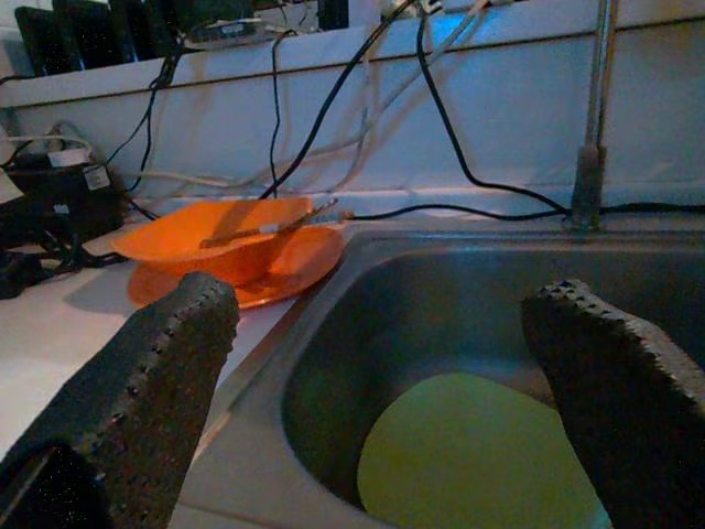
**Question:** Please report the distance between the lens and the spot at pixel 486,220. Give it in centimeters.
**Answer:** 54.5 centimeters or so.

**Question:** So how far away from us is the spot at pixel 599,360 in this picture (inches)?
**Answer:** About 3.0 inches.

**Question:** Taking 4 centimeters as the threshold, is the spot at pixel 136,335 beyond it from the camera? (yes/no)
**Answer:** yes

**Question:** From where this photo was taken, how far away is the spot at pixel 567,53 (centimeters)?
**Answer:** Maybe 45.8 centimeters.

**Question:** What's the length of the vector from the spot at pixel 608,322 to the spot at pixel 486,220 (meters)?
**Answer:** ~0.489 meters

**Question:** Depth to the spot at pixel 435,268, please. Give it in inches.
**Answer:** That's 19.5 inches.

